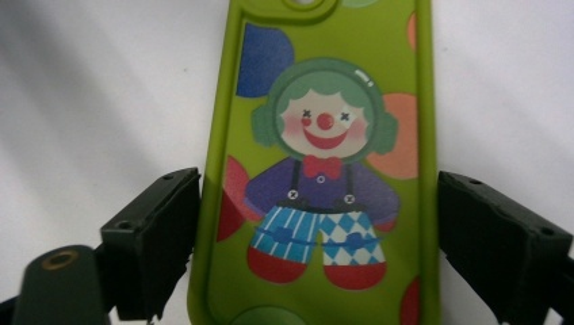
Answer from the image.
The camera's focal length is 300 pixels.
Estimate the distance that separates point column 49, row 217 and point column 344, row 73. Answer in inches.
around 5 inches
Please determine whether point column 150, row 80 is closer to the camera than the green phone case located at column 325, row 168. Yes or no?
no
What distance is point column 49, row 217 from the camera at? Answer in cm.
around 11 centimeters
